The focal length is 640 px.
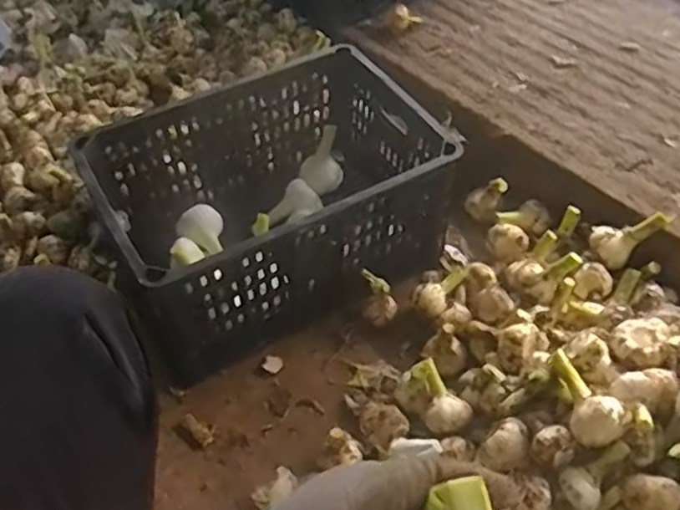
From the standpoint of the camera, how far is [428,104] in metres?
1.144

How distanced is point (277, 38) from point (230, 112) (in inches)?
14.87

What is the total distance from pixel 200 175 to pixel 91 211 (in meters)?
0.186

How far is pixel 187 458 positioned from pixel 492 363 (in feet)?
1.330

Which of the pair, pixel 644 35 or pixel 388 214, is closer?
pixel 388 214

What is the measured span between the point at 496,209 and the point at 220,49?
73.0 centimetres

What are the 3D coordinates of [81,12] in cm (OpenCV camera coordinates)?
(-67.9, -63.8, 167.7)

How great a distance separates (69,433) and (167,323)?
40.3 cm

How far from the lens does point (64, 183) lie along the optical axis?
106.8 cm

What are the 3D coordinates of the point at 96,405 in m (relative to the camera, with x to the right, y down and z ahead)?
(-0.151, 0.093, 0.396)

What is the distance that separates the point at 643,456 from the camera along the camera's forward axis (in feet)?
2.188

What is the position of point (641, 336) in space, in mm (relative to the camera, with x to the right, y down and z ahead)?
(356, 96, 755)

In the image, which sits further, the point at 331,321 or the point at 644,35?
the point at 644,35

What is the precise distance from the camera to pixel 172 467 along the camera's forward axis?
0.792 metres

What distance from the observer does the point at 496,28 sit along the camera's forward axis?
4.423 feet

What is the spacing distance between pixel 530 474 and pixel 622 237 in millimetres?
415

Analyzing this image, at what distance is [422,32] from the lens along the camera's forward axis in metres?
1.296

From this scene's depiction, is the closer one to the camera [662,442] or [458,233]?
[662,442]

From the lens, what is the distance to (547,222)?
1.035m

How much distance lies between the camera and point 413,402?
817 millimetres

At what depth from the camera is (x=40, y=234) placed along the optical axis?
103.8cm

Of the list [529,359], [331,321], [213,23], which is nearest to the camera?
[529,359]

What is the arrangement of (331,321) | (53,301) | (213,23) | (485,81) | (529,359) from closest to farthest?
(53,301)
(529,359)
(331,321)
(485,81)
(213,23)
